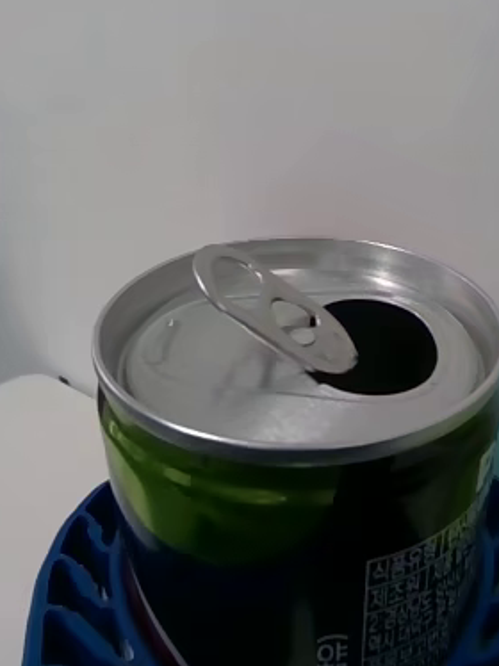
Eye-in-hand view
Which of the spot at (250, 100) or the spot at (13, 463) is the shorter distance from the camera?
The spot at (250, 100).

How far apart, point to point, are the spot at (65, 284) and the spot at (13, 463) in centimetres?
21.2 centimetres.

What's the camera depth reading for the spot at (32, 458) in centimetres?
81.5 centimetres.

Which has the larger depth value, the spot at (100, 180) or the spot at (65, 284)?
The spot at (65, 284).

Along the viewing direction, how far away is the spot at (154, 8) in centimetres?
55.6 centimetres.

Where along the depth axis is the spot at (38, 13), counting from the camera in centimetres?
68.7 centimetres.

